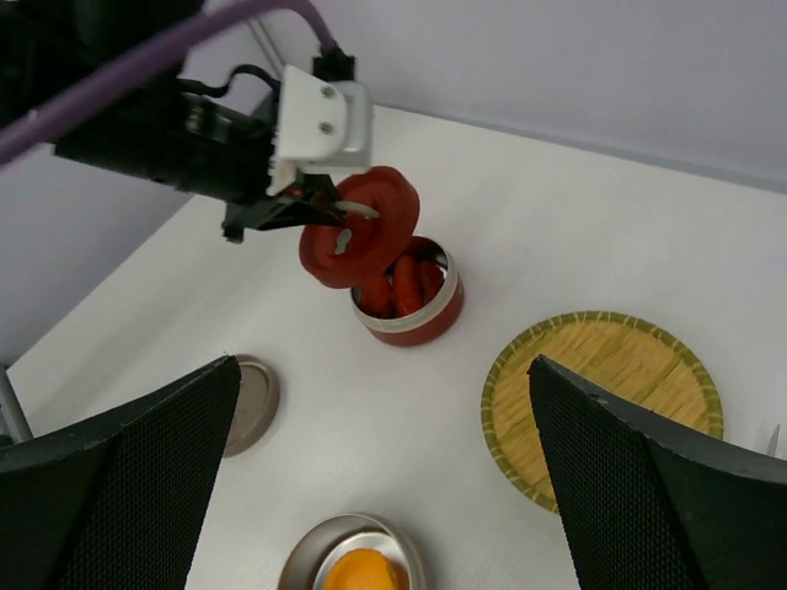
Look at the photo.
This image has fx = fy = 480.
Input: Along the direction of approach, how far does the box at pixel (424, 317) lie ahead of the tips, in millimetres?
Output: about 201 millimetres
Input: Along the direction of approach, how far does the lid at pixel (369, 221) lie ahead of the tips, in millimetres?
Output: about 220 millimetres
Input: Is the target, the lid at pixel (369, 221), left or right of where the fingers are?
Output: left
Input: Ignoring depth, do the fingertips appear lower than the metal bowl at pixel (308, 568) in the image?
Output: no
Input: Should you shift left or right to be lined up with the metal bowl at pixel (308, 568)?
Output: left
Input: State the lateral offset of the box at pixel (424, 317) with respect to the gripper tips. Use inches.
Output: right by 1.4 inches
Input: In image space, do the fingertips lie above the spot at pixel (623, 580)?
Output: yes
